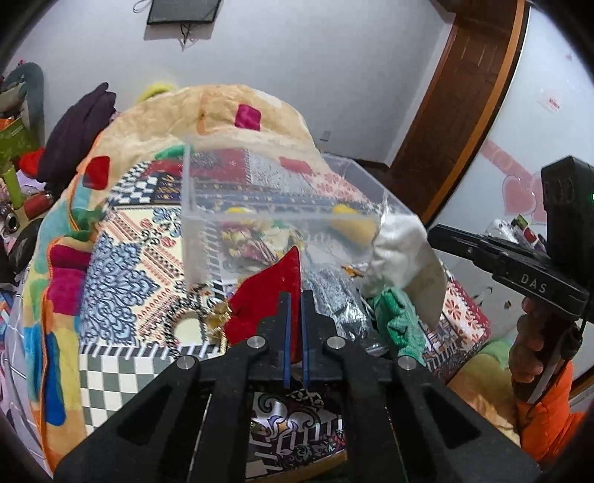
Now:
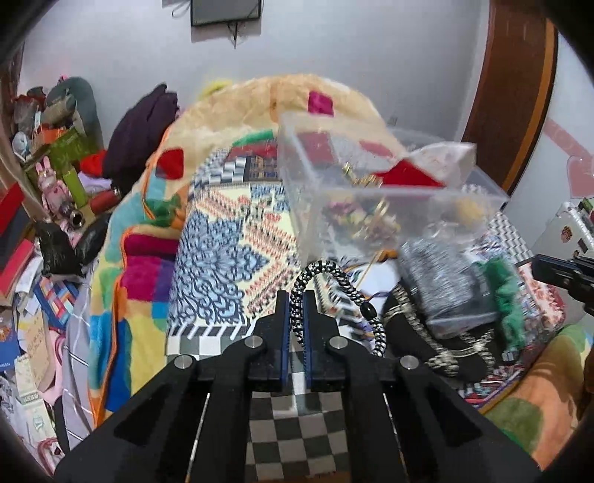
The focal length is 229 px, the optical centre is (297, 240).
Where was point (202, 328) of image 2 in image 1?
[103, 348]
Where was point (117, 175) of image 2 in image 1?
[51, 178]
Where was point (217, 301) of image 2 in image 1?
[115, 324]
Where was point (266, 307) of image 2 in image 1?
[154, 331]
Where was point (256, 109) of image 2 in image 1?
[184, 119]
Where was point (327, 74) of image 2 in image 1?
[267, 85]
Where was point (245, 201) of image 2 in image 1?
[147, 225]
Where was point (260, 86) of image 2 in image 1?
[192, 95]
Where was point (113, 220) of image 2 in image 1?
[42, 228]
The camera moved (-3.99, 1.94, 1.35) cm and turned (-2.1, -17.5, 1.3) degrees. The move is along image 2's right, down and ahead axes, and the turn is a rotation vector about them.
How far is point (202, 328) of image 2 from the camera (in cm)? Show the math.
Match in image 1: (103, 348)
Lens distortion: too large to triangulate
Estimated depth ≈ 14.1 cm
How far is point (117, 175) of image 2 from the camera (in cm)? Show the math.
Match in image 1: (51, 178)
Lens distortion: too large to triangulate
Estimated depth ≈ 53.6 cm
